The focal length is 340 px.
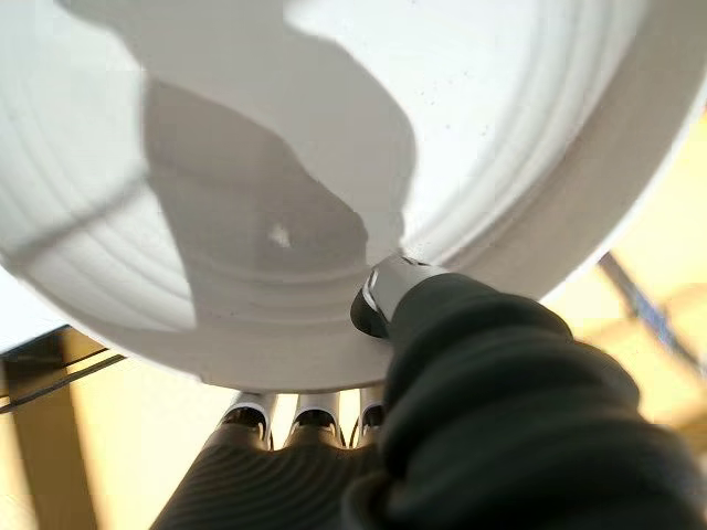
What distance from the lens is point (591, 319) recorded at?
42.2 centimetres

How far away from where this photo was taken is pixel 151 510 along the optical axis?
0.43m

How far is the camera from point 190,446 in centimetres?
43.7

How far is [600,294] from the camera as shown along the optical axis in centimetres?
42.4

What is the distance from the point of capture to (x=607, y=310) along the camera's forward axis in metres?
0.42

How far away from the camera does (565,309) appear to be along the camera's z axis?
0.42 meters

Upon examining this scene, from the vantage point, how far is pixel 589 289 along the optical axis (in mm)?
424
